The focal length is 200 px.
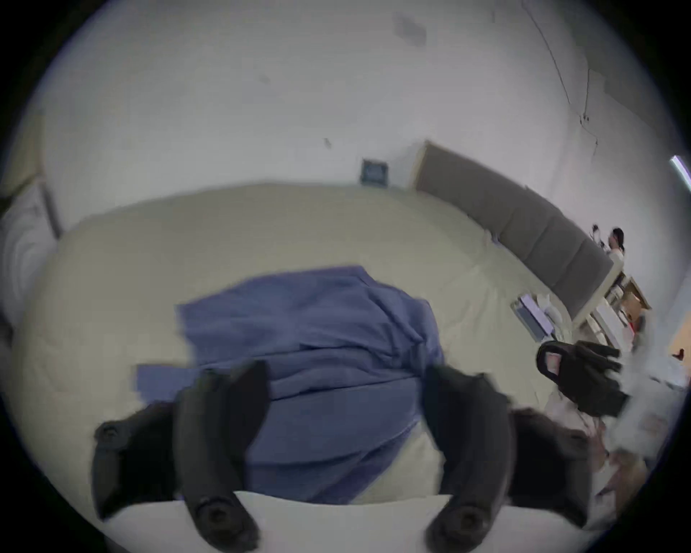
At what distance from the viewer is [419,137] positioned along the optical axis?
98.6 cm

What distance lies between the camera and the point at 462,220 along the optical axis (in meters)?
0.791

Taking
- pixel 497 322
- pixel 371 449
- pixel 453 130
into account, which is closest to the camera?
pixel 371 449

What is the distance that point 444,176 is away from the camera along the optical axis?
93.5 centimetres

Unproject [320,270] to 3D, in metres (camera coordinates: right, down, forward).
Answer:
(-0.049, -0.014, 0.392)

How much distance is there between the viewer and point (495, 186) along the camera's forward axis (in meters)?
0.697

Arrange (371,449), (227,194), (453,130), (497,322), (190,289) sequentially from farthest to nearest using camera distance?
(453,130) → (227,194) → (497,322) → (190,289) → (371,449)

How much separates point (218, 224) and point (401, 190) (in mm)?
919

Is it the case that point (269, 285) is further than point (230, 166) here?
No

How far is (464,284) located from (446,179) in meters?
0.741

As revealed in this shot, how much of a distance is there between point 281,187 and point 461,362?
2.725ft

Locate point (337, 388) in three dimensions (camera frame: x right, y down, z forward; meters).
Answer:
(-0.010, 0.134, 0.224)

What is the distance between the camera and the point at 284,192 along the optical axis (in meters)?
0.723

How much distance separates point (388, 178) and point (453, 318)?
100.4 centimetres

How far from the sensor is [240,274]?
35.4cm

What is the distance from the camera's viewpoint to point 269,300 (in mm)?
312

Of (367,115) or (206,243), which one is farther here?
(367,115)

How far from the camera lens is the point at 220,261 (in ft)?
1.202

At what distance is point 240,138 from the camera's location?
658mm

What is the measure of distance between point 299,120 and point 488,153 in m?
1.540

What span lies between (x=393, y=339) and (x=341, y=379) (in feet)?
0.307

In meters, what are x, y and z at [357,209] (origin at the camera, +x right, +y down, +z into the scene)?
(0.038, -0.236, 0.686)

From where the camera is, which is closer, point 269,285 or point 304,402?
point 304,402
